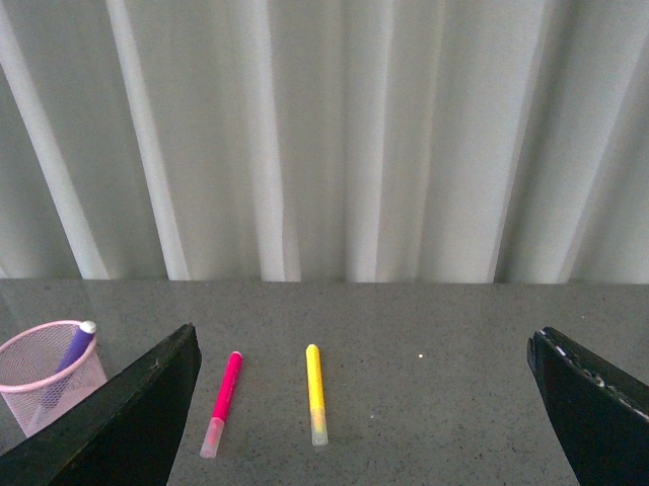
Q: What left-right and up-down translation of the end effector aligns it with the pink pen, leaving depth alone?
A: left 117 mm; up 288 mm
B: right 117 mm; down 288 mm
C: right 117 mm; up 288 mm
D: left 117 mm; down 288 mm
A: D
Q: How far away along the pointing direction is the pink pen from the gripper fingertips?
A: 206 mm
B: 2019 mm
C: 441 mm
D: 943 mm
A: A
